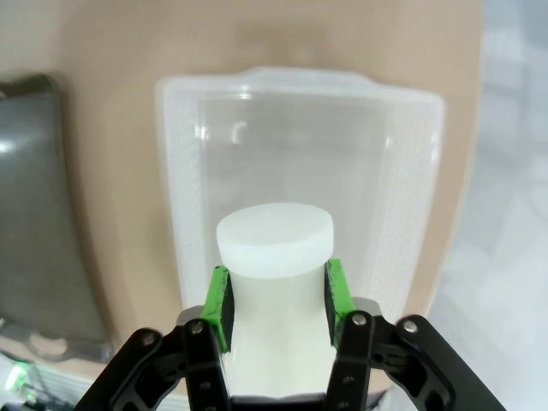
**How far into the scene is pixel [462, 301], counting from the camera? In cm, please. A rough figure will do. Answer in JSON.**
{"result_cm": 111}

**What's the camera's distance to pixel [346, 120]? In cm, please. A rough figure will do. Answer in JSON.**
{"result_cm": 28}

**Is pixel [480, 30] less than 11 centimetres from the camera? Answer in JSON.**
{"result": false}

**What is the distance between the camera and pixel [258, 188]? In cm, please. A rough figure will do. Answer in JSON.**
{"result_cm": 31}

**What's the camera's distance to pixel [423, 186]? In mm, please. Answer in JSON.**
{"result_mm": 239}

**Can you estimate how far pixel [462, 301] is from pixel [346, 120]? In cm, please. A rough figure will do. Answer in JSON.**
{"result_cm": 120}

